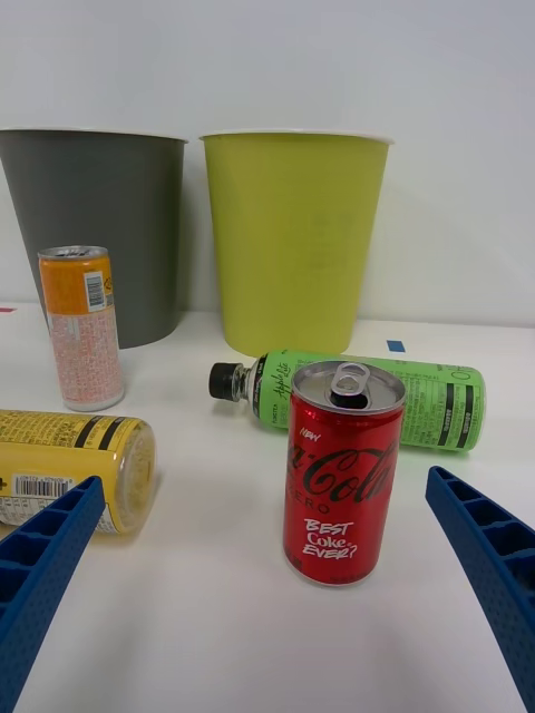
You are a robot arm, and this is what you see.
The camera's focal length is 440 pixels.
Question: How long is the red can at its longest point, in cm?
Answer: 11.1 cm

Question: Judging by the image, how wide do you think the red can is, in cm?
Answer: 4.9 cm

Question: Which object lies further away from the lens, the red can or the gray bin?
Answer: the gray bin

